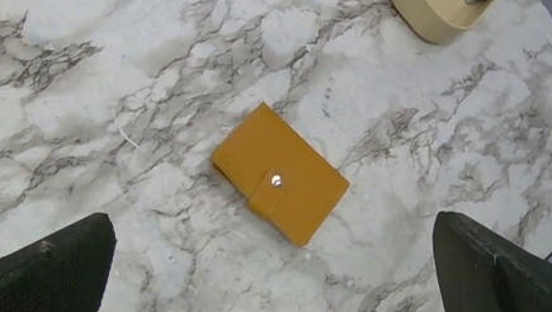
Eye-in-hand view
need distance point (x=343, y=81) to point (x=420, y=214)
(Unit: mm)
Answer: 147 mm
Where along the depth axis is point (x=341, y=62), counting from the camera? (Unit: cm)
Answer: Close to 52.9 cm.
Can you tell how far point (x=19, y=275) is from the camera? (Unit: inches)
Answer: That's 4.0 in.
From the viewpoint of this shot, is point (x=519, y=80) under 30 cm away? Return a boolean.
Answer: false
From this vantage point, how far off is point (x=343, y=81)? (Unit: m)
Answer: Its depth is about 0.524 m.
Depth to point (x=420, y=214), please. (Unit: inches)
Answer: 20.4 in from the camera.
